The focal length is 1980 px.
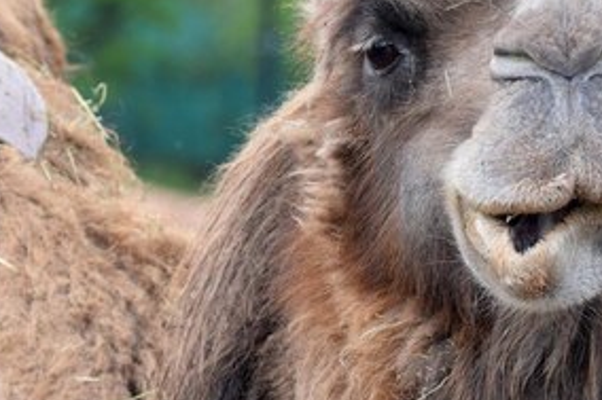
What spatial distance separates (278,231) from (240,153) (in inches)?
11.5

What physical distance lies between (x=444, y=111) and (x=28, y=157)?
1087 millimetres

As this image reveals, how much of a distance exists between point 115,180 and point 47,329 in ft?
1.79

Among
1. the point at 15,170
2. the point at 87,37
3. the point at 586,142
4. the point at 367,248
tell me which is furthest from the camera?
the point at 87,37

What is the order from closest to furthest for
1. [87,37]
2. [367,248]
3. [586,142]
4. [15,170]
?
[586,142]
[367,248]
[15,170]
[87,37]

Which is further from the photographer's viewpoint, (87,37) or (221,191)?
(87,37)

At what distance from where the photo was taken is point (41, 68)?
421 centimetres

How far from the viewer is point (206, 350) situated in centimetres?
339

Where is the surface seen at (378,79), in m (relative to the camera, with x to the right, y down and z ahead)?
(0.12, -0.19, 3.15)

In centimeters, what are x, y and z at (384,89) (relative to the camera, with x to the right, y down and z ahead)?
(13, -17, 313)

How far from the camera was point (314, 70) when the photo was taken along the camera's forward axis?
3.43m

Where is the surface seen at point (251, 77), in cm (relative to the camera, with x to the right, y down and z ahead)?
(-67, -165, 2663)

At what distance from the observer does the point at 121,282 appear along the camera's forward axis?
3.72m

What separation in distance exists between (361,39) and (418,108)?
0.53 feet

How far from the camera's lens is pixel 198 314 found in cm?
343

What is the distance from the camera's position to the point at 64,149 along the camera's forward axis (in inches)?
156

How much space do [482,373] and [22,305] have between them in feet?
3.09

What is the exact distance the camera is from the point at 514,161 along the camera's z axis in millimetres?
2733

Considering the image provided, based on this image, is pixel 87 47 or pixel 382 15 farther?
pixel 87 47

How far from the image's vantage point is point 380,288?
3.15 metres

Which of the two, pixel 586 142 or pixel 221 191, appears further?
pixel 221 191

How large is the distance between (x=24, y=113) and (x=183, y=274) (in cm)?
48

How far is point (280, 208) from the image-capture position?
11.2 feet
